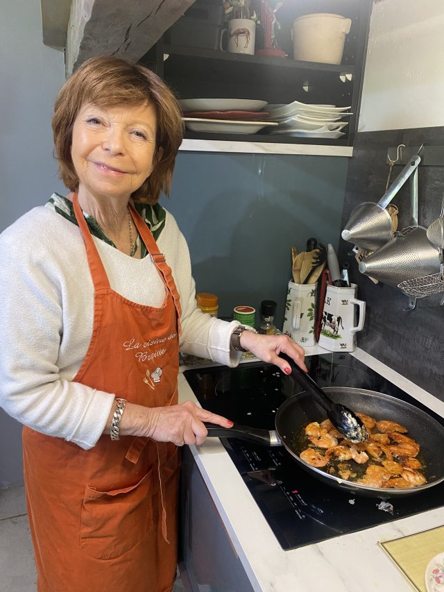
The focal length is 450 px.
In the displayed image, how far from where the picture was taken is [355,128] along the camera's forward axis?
4.80 feet

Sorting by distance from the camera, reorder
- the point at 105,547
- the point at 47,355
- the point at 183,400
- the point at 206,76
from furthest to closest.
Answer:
1. the point at 206,76
2. the point at 183,400
3. the point at 105,547
4. the point at 47,355

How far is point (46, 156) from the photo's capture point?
1.51m

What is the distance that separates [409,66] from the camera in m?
1.23

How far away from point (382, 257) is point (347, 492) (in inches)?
22.8

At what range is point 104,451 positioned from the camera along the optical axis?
3.08 feet

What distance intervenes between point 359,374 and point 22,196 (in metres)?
1.23

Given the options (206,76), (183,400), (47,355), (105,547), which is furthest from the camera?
(206,76)

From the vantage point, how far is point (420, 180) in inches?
47.4

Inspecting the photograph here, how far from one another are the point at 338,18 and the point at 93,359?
3.82ft

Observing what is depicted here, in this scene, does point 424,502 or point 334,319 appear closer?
point 424,502

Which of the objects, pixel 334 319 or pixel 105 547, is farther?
pixel 334 319

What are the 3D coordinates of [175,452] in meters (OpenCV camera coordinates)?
(-0.12, 0.40, 1.16)

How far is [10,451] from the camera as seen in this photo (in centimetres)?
177

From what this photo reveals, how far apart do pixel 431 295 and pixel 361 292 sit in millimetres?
319

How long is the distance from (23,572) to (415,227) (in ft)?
5.62

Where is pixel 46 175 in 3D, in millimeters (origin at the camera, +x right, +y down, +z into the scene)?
(-590, -403, 1522)

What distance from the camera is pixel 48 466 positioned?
3.10 ft

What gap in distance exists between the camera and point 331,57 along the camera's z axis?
1.36m

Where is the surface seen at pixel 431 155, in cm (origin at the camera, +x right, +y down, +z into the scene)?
(53, -36, 116)

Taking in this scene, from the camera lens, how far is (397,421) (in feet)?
3.78

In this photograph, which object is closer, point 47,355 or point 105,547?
point 47,355

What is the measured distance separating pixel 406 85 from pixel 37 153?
1.15 meters
